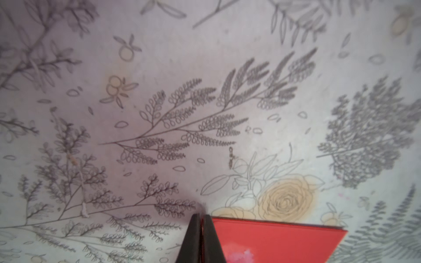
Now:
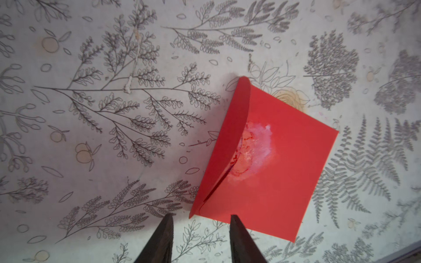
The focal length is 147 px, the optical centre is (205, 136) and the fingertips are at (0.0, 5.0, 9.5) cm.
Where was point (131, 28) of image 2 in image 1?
[63, 155]
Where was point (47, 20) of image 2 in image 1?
out of view
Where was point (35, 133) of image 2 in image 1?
[17, 259]
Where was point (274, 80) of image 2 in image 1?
[269, 170]
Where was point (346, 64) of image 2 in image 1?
[398, 125]
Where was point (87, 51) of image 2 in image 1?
[27, 189]
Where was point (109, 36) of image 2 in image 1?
[42, 170]
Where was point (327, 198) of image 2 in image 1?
out of view
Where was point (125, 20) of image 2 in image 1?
[52, 148]
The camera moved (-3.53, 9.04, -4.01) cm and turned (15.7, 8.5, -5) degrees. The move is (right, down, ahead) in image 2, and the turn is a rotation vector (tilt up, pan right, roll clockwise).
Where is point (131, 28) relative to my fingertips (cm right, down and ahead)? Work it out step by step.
Match in image 1: (63, 155)
Lens distortion: small
Corrected for the turn = (63, 155) rotated by (-15.7, -8.5, 5) degrees = (-4, 189)
Parallax in y = 189 - 28 = 161 px
Pixels from centre = 189 - 136 = 53 px
Depth = (focal length * move down - pixels from centre * move ahead) / parallax = (147 * 9.04 - 53 * (-4.01)) / 161 = (1328.88 - (-212.53)) / 161 = 1541.41 / 161 = 9.6 cm
Right of the camera: about -4.8 cm
Down from the camera: about -6.6 cm
Offset = (right, down, depth) - fingertips = (-4.8, -6.6, 9.6) - (0.0, 5.0, 9.5) = (-4.8, -11.6, 0.1) cm
Would the fingertips close on that exact spot? no
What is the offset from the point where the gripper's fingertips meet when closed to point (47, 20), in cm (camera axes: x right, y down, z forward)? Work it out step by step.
Match in image 1: out of view, so can't triangulate
Depth: about 9.2 cm
Right of the camera: about -9.9 cm
Down from the camera: about -6.8 cm
Offset = (right, down, depth) - fingertips = (-9.9, -6.8, 9.2) - (0.0, 5.0, 9.5) = (-9.9, -11.8, -0.3) cm
Would the fingertips close on that exact spot? no
